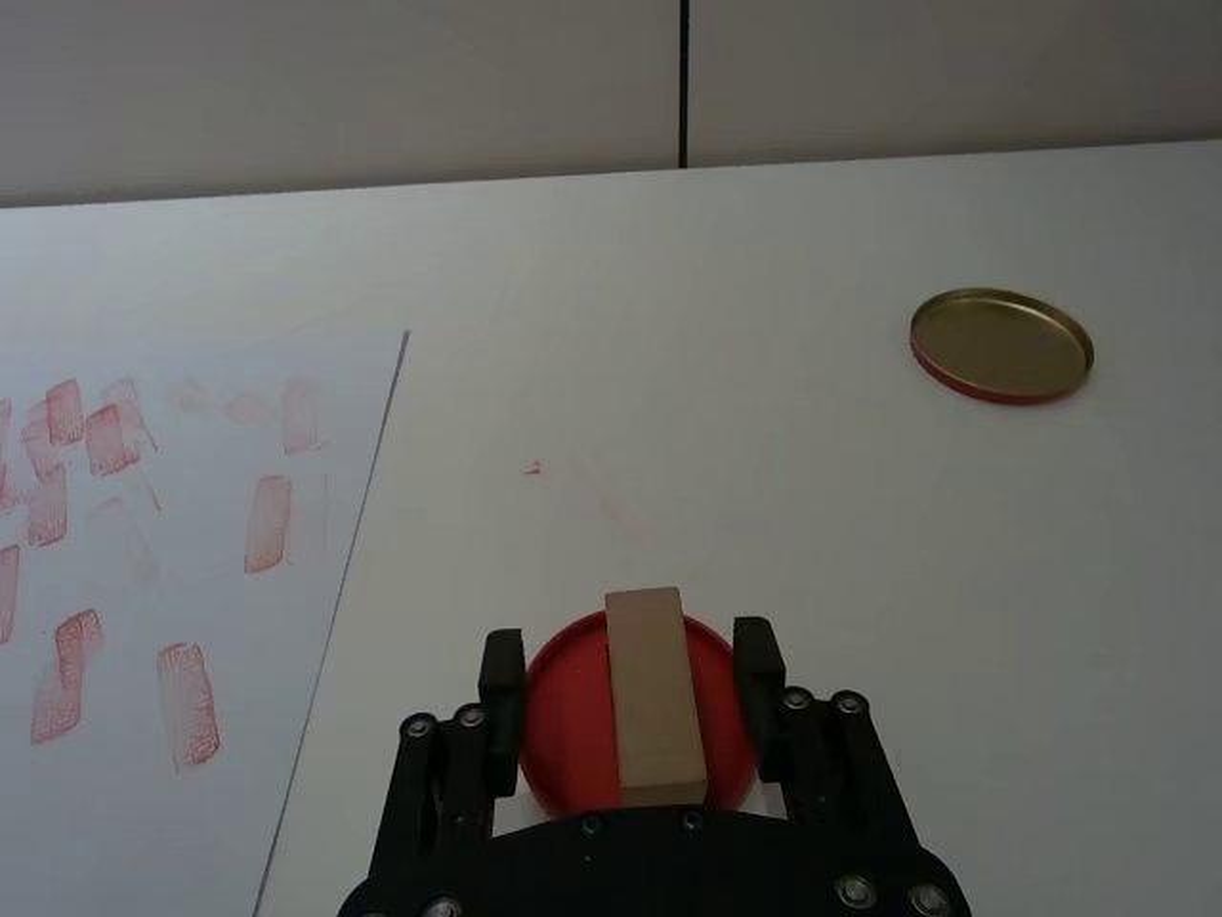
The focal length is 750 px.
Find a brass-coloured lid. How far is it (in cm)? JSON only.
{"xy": [1001, 342], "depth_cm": 28.6}
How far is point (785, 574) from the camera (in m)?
0.234
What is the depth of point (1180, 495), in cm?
24.2
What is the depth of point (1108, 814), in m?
0.183
